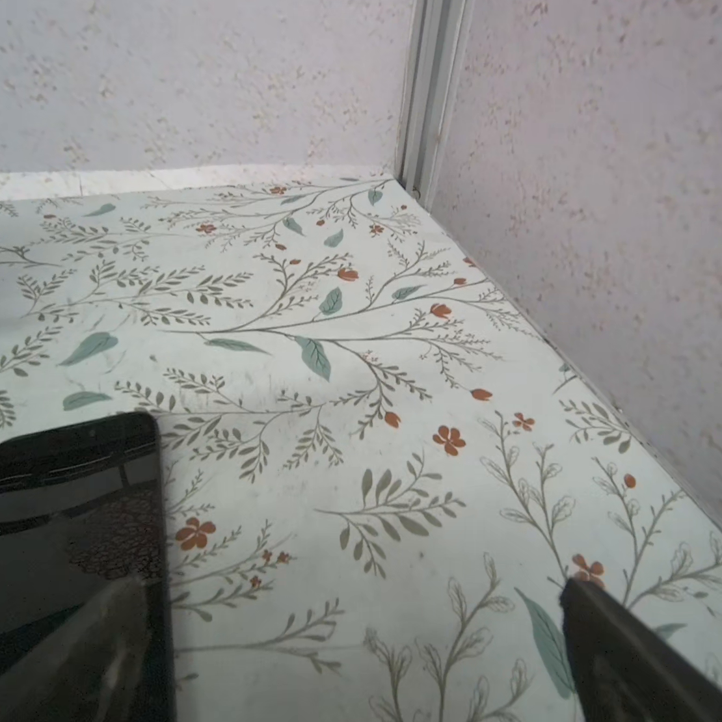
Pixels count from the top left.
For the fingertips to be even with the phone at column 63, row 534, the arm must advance 6.1 cm.
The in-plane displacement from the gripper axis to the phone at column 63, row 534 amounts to 11.2 cm to the left and 4.6 cm down.
